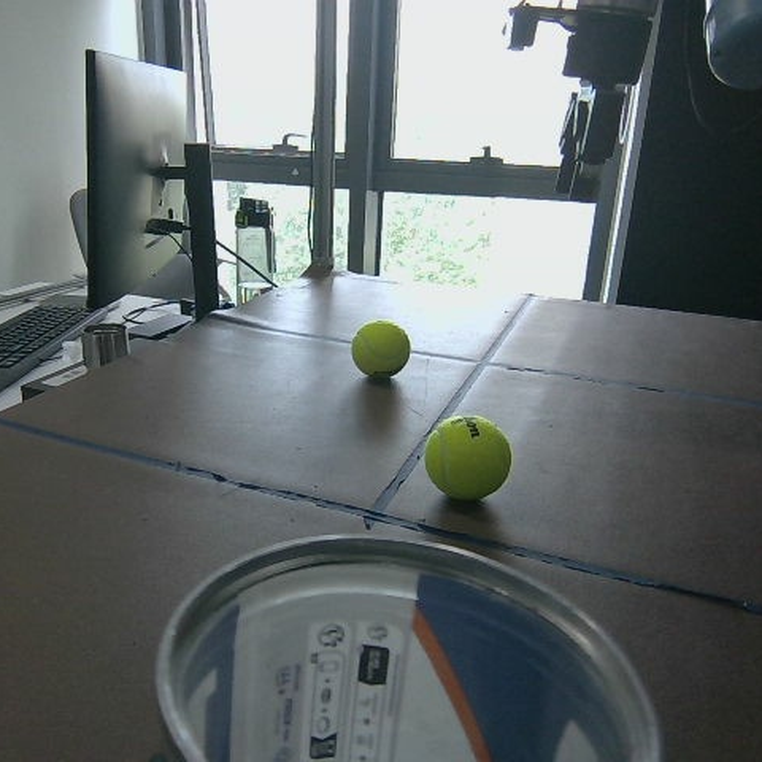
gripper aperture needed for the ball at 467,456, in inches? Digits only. 2.6
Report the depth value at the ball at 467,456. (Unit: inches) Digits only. 22.0
